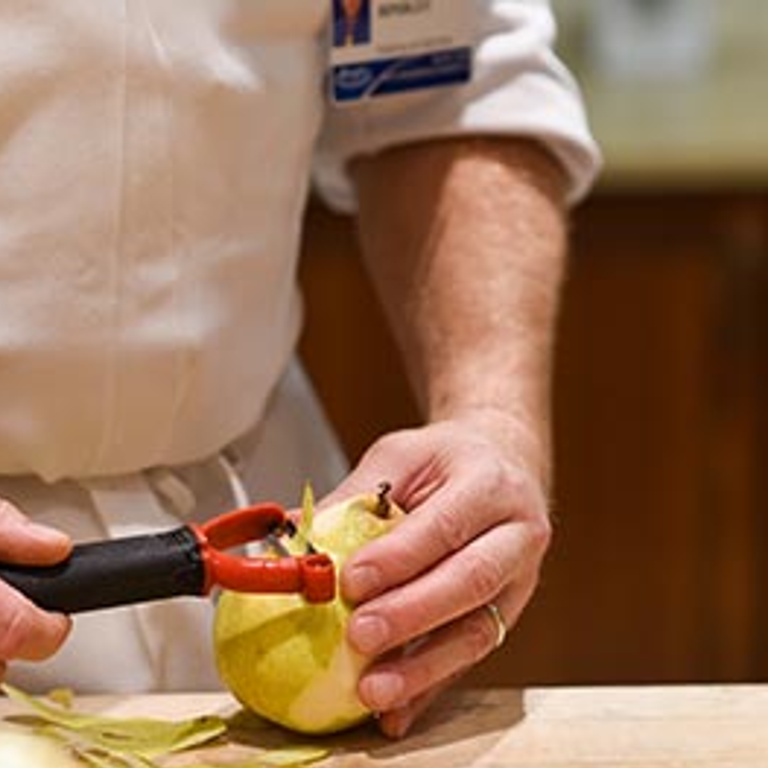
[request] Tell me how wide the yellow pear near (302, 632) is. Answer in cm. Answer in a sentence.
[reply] The yellow pear near (302, 632) is approximately 7 cm in width.
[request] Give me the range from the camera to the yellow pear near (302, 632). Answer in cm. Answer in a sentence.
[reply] Looking through the camera, the yellow pear near (302, 632) is about 159 cm away.
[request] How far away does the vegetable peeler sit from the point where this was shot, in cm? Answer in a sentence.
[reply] The depth at the vegetable peeler is 154 cm.
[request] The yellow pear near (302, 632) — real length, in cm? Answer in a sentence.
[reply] Along its longest axis, the yellow pear near (302, 632) measures 10 cm.
